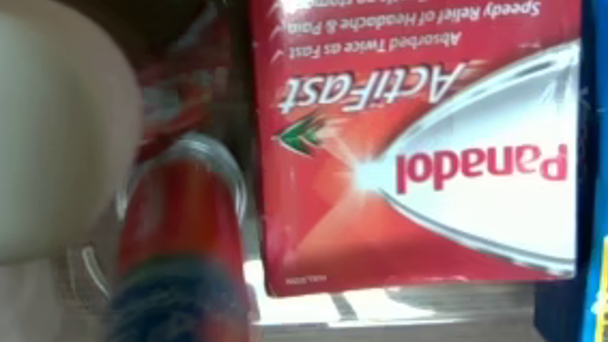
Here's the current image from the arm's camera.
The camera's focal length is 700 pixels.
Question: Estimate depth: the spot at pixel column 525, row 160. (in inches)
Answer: 6.4 in.

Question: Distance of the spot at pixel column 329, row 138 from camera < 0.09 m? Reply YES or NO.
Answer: NO.

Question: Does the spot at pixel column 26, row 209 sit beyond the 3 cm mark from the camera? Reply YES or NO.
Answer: YES.

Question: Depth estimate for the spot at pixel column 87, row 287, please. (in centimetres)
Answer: 19.7 cm.

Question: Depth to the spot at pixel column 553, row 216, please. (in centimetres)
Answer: 16.7 cm.

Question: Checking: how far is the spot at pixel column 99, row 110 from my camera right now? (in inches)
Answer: 2.7 in.

